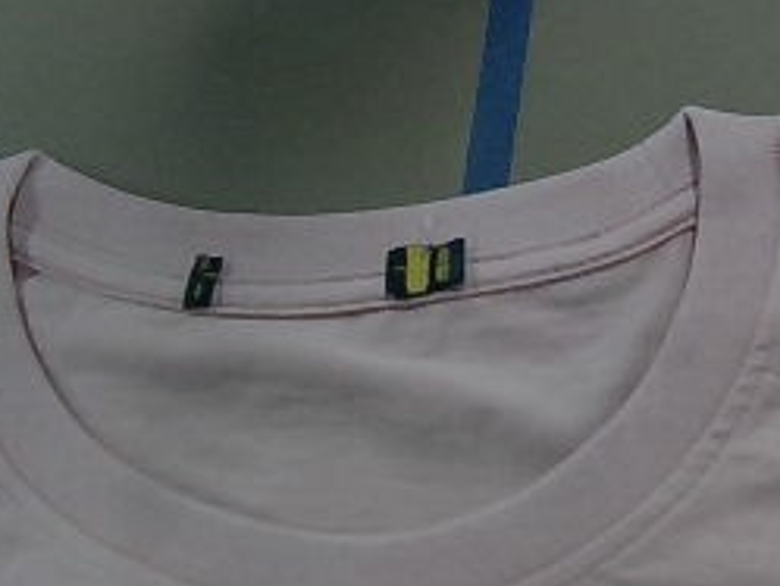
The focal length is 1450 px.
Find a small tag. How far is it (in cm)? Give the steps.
Position in the image: (418, 267)
Edges: (388, 274), (462, 265)
Size in the image = √((462 − 388)² + (274 − 265)²) = 75 px
True size ≈ 1.6 cm
Distance from the camera = focal length × true size ÷ size in the image = 1450 × 1.6 ÷ 75 = 30.9 cm
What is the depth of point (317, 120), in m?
0.324
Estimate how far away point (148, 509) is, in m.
0.295
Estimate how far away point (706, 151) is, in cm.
29.8
